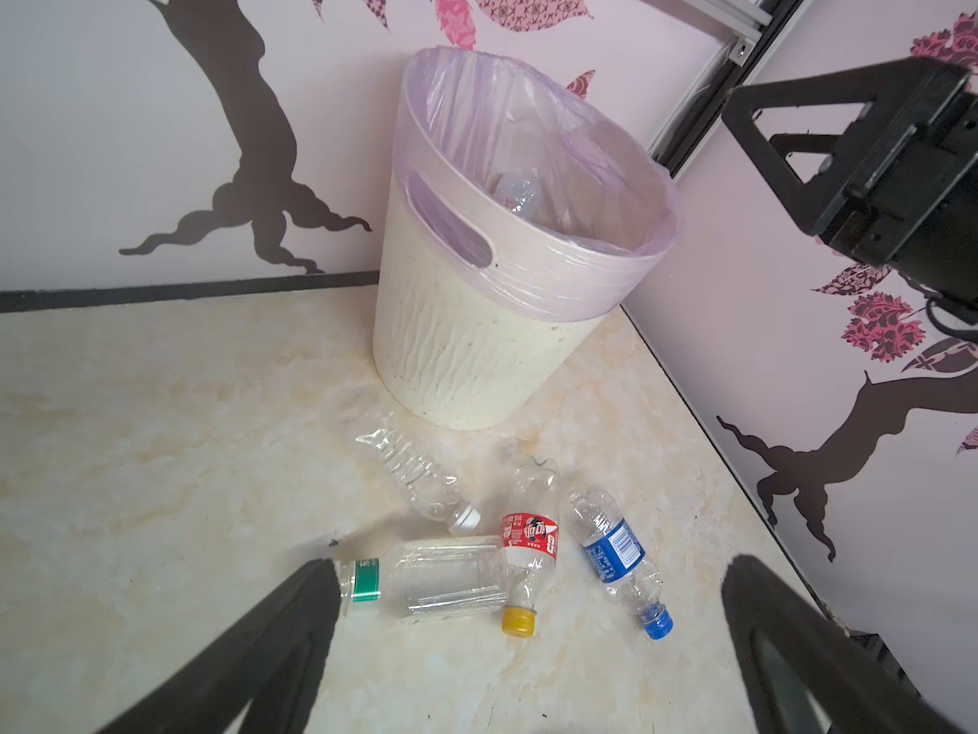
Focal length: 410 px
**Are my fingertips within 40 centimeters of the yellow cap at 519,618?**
Yes.

